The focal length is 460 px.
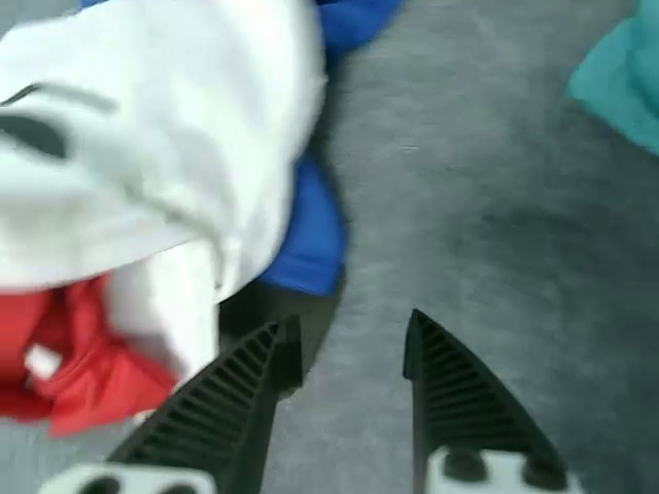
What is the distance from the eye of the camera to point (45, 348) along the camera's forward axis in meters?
0.19

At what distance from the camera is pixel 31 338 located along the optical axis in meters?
0.18

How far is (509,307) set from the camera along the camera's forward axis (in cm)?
24.3

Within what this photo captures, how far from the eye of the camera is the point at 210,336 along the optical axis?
0.723 ft

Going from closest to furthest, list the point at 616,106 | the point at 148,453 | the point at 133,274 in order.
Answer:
the point at 148,453 < the point at 133,274 < the point at 616,106

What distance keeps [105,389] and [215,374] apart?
141 mm

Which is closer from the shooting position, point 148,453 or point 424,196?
point 148,453

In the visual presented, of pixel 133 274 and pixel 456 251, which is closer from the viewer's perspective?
pixel 133 274

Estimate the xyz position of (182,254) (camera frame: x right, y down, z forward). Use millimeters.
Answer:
(-65, 3, 207)

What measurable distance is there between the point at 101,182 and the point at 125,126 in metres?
0.04

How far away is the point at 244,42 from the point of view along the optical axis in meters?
0.22

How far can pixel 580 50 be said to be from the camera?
0.25 m

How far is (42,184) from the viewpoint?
0.505ft

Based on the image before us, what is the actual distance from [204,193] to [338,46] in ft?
0.39

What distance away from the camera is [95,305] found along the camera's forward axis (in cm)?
19.2

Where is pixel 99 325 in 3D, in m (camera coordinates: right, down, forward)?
(-0.096, 0.032, 0.196)

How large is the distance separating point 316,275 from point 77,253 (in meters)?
0.12

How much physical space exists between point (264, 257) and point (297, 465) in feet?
0.39

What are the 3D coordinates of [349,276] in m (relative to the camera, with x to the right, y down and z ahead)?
(0.012, 0.016, 0.262)

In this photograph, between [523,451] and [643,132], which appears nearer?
[523,451]

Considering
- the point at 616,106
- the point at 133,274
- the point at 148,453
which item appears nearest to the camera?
the point at 148,453

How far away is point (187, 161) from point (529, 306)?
182 mm

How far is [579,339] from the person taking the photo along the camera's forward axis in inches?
9.25
